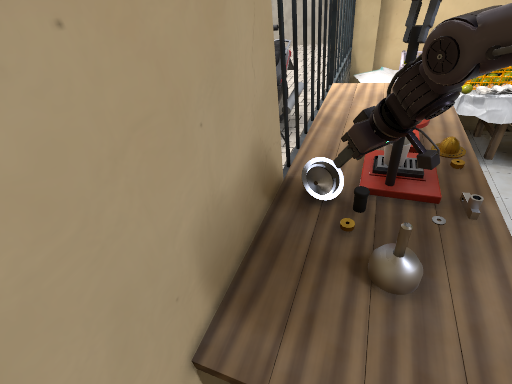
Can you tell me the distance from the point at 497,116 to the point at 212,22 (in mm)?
2083

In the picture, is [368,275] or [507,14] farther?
[368,275]

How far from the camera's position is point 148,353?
316 millimetres

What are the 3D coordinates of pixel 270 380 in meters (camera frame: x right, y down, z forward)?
(0.020, 0.259, 0.374)

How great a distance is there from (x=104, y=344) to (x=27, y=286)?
10.4 centimetres

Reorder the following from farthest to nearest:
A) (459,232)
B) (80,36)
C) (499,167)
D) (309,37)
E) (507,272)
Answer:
(309,37) > (499,167) > (459,232) > (507,272) > (80,36)

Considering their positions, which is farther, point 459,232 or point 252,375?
point 459,232

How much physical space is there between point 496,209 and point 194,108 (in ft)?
2.116

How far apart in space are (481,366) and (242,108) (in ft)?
1.641

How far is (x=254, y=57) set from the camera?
479 millimetres

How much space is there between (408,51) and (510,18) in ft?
1.248

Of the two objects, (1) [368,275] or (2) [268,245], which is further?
(2) [268,245]

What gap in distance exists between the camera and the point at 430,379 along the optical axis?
0.354m

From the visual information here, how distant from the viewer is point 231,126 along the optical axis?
1.421ft

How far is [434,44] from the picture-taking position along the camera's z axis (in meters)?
0.308

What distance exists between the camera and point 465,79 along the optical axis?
30.2cm

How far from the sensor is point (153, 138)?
27.9 cm

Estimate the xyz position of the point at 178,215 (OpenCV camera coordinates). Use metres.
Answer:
(-0.095, 0.029, 0.335)

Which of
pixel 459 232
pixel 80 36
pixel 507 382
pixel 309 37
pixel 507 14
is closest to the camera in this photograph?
pixel 80 36

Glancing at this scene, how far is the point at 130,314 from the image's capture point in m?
0.281

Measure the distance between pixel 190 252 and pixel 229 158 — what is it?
0.160 meters

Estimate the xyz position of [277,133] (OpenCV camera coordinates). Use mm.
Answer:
(52, -141, 656)

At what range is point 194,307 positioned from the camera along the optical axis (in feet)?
1.312
